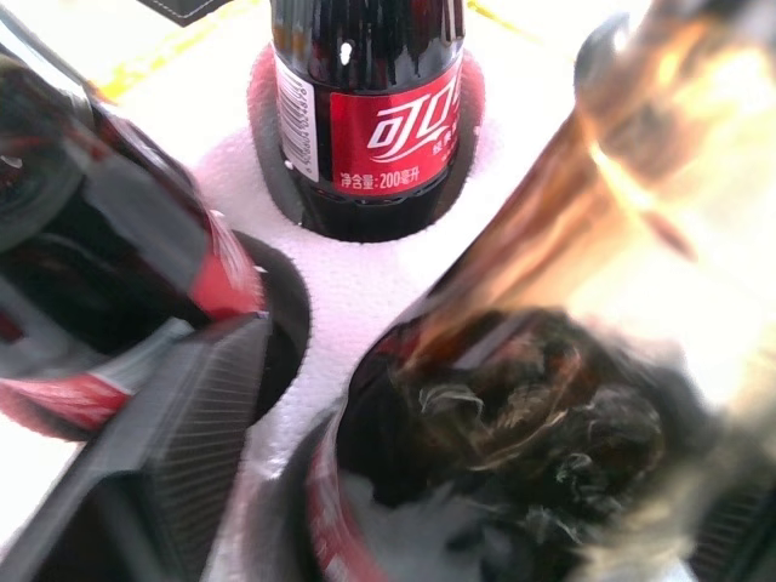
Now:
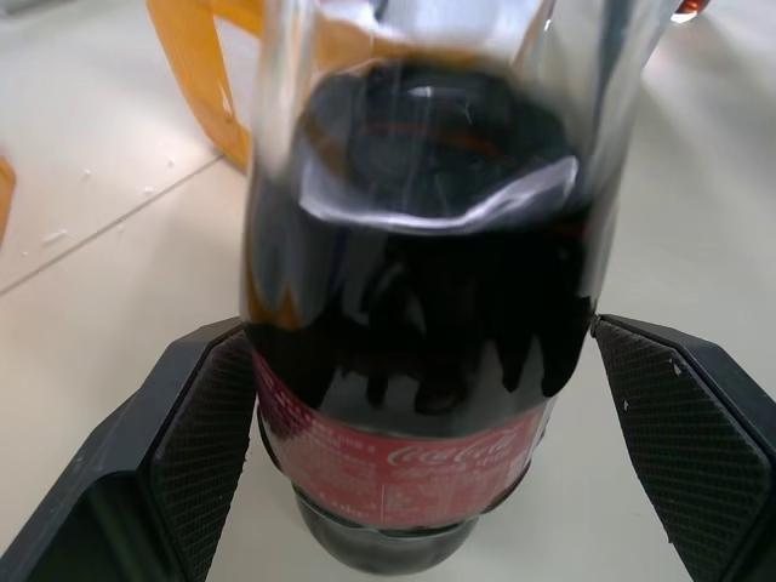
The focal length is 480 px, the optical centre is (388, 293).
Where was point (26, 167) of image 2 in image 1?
out of view
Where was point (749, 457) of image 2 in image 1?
on the gripper
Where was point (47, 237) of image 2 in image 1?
out of view
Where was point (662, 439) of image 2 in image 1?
on the gripper
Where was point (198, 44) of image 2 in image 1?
out of view
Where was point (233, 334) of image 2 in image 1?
on the gripper
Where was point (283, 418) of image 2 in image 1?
on the gripper
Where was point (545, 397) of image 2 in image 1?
on the gripper
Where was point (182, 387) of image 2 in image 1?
on the gripper
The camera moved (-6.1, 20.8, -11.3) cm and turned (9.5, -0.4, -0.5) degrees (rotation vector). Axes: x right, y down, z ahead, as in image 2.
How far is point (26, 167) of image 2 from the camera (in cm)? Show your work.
In image 1: out of view, so can't triangulate
Depth ~ 23.1 cm
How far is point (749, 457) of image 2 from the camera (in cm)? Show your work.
In image 1: it moves with the camera, so can't triangulate
Depth ~ 5.9 cm
